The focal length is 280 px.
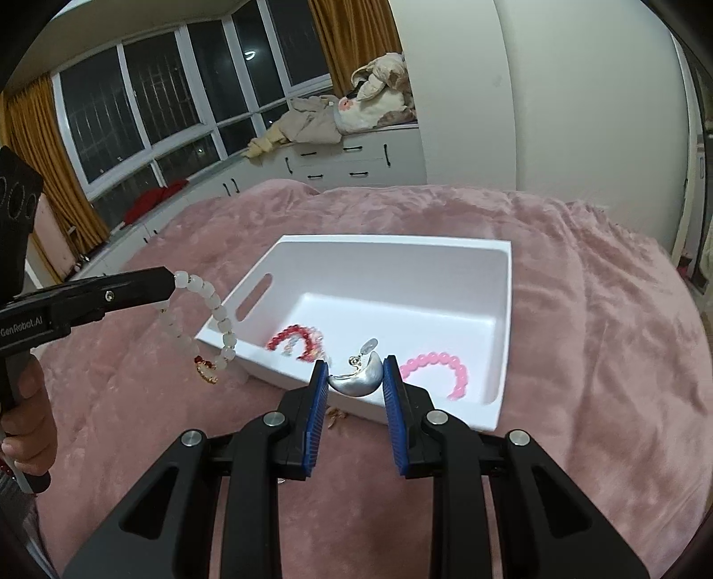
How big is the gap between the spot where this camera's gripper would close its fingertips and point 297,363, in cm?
8.4

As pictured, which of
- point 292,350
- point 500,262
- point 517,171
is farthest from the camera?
point 517,171

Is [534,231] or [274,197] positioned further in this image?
[274,197]

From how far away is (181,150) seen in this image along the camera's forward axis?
5.944ft

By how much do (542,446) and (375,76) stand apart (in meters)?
1.53

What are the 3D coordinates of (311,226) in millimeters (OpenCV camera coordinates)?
(-91, -142, 539)

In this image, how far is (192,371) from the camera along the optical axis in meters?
0.33

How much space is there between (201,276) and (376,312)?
38.7cm

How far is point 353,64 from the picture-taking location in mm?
1379

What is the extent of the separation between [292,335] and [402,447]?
0.30 meters

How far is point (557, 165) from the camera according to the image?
0.73m

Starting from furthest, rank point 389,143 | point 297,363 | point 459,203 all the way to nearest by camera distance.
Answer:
1. point 389,143
2. point 459,203
3. point 297,363

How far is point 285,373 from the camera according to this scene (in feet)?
0.64

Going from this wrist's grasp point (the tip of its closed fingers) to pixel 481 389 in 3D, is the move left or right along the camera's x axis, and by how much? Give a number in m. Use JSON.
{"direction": "right", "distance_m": 0.121}

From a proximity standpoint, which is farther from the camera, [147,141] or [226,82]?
[226,82]

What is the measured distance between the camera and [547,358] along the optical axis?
0.22 meters

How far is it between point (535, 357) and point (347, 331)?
223mm

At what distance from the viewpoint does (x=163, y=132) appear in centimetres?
173.2

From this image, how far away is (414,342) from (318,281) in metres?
0.16

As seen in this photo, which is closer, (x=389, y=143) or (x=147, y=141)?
(x=389, y=143)

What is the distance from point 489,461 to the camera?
6.2 centimetres

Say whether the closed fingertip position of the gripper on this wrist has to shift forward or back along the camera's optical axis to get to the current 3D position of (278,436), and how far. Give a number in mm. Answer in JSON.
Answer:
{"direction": "back", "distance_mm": 57}

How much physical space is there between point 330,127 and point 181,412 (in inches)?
62.10

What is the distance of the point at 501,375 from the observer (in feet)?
0.49

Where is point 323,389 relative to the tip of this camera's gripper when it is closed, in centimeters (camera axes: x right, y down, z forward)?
(-1.4, 0.0, -2.6)

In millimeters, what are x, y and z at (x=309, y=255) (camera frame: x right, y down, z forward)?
(-61, -53, 349)

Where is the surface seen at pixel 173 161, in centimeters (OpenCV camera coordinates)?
(-160.2, -118.3, 178.7)
